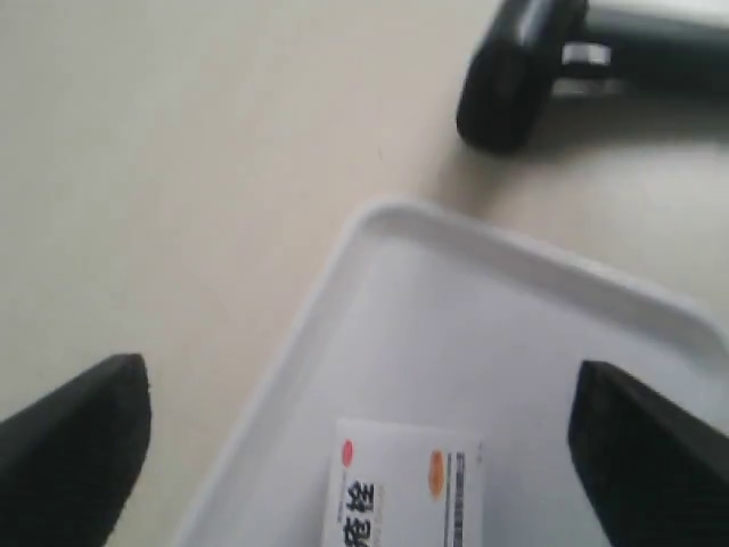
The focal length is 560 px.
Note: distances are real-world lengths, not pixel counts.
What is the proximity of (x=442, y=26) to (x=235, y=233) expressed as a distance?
0.669 ft

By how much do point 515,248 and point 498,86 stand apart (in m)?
0.09

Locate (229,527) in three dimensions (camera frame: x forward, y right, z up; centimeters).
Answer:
(24.6, -5.8, -12.1)

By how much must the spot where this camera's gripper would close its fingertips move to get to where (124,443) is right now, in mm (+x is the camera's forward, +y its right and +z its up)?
(-13, -47, -5)

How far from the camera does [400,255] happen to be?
0.998ft

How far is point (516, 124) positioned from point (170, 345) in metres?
0.21

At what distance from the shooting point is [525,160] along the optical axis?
0.33 meters

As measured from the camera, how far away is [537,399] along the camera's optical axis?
0.856 feet

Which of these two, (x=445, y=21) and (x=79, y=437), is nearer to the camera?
(x=79, y=437)

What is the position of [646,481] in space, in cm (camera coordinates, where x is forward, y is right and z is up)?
(9.3, 4.7, -3.8)

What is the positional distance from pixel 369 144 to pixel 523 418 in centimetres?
17.9

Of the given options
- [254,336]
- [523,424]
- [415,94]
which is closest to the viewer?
[523,424]

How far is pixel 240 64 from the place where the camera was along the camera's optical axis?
38.7cm

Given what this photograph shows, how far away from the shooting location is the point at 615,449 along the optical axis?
0.337ft

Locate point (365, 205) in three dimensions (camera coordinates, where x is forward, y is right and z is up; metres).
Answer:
(0.318, 0.001, 0.024)

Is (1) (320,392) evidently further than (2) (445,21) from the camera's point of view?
No

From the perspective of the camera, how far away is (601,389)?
107 mm

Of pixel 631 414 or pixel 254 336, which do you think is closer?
pixel 631 414

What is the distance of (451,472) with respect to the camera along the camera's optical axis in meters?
0.21

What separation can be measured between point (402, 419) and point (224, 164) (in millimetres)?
187

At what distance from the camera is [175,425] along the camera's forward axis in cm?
27.1

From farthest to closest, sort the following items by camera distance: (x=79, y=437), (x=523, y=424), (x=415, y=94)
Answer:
(x=415, y=94)
(x=523, y=424)
(x=79, y=437)

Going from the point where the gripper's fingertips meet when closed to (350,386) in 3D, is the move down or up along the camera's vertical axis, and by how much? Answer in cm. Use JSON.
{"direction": "down", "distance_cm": 3.5}

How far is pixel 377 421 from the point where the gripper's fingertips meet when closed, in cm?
14.9

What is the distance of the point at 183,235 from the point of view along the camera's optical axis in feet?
1.06

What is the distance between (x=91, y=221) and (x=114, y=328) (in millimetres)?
74

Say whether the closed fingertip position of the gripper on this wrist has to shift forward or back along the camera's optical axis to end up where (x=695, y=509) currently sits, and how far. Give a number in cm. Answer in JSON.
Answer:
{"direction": "back", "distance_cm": 3.9}
